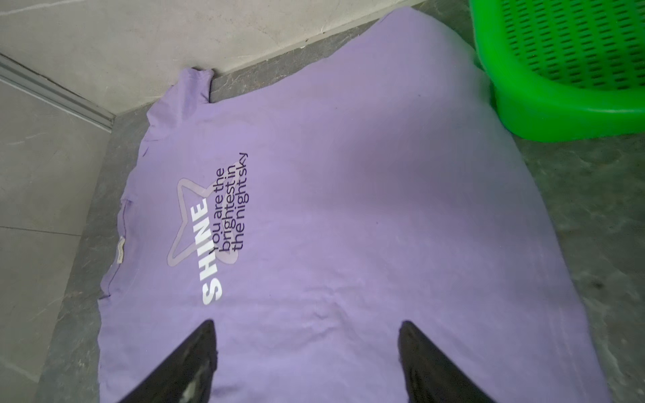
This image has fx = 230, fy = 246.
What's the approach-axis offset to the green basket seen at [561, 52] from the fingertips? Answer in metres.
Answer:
0.166
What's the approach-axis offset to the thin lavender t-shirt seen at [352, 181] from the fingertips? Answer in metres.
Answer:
0.175
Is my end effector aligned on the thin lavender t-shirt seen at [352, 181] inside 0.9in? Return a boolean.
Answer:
false
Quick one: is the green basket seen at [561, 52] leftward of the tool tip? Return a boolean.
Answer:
false
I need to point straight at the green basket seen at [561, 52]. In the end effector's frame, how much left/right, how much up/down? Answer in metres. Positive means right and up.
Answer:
0.222, 0.107
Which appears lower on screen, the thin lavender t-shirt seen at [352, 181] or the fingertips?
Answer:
the fingertips
